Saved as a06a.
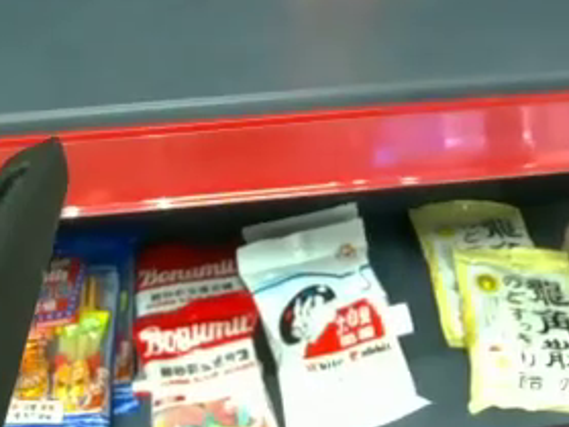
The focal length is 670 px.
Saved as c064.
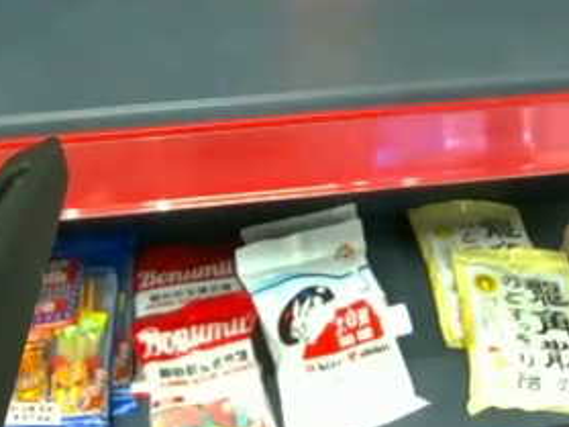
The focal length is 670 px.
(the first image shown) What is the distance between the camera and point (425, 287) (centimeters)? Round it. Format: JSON {"value_cm": 75}
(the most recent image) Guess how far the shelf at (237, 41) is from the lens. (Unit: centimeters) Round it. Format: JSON {"value_cm": 36}
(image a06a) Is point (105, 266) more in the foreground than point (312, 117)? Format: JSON {"value": false}
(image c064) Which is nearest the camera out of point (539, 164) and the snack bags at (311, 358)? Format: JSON {"value": "point (539, 164)"}
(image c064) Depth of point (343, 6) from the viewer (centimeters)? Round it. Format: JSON {"value_cm": 38}
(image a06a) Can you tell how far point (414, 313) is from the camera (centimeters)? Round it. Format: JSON {"value_cm": 73}
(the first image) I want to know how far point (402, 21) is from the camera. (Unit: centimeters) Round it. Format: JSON {"value_cm": 37}
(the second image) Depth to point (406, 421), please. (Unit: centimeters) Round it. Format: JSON {"value_cm": 65}
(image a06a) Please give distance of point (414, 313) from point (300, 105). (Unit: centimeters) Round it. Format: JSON {"value_cm": 46}
